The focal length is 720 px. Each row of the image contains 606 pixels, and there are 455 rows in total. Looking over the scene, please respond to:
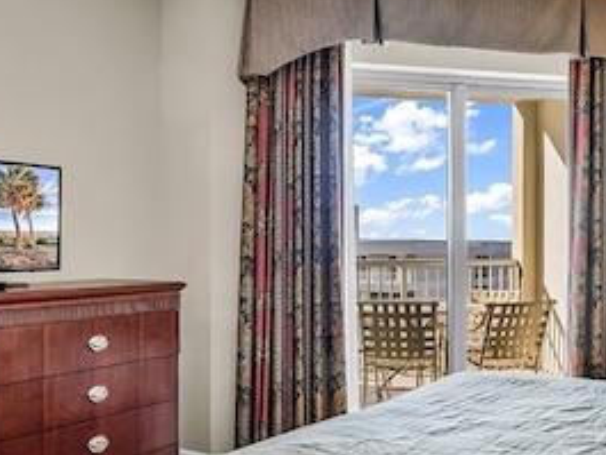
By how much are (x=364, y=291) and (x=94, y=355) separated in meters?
1.67

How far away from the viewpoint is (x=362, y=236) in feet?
13.8

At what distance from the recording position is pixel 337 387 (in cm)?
380

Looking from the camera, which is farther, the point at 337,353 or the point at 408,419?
the point at 337,353

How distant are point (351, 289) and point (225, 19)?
5.16ft

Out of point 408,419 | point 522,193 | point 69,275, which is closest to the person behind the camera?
point 408,419

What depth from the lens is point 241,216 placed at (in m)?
3.88

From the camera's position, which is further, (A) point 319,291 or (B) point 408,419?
(A) point 319,291

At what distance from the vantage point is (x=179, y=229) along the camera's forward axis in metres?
3.99

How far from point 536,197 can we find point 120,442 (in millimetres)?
2721

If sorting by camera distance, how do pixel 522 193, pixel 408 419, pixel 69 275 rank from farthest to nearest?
pixel 522 193 > pixel 69 275 > pixel 408 419

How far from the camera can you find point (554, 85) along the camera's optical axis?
13.6 ft

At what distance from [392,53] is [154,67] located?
4.29ft

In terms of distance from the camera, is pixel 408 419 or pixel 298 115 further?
pixel 298 115

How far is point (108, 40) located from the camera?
389cm

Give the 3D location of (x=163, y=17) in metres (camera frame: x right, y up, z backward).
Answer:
(-0.73, 1.14, -4.13)

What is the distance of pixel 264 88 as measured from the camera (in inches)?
152

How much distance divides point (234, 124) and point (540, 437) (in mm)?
2546

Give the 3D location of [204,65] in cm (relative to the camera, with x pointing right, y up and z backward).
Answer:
(-49, 85, -396)

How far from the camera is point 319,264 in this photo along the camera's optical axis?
151 inches

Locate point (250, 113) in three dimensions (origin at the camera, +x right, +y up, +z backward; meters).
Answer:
(-0.25, 0.59, -3.86)

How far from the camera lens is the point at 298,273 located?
3.82 metres

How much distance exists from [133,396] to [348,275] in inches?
51.2
